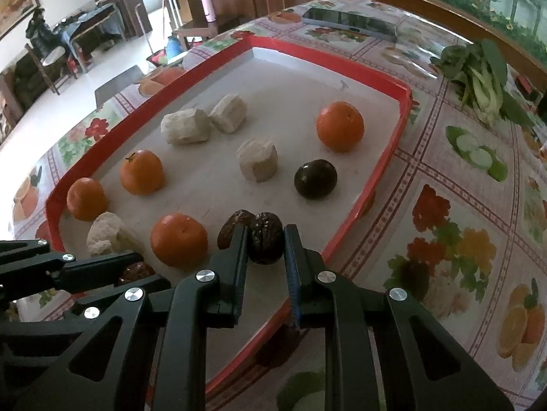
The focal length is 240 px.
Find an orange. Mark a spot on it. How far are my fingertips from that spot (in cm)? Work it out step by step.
Where the fingertips would meet: at (265, 236), depth ≈ 12.9 cm
Orange: at (340, 125), depth ≈ 15.4 cm
Ahead = object depth − fingertip depth = 15.4 − 12.9 = 2.5 cm
Right of the fingertips ≈ 5.2 cm
Down from the fingertips ≈ -6.8 cm
Straight-line distance = √(ahead² + right² + down²) = √(2.5² + 5.2² + (-6.8)²) = 8.9 cm
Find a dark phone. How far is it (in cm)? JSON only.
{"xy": [371, 27], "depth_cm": 30.2}
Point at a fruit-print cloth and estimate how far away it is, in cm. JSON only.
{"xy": [455, 243], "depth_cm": 11.9}
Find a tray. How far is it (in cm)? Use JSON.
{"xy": [284, 82], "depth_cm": 23.1}
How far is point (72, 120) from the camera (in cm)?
166.6
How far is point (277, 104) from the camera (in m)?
0.211
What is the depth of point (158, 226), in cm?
12.2
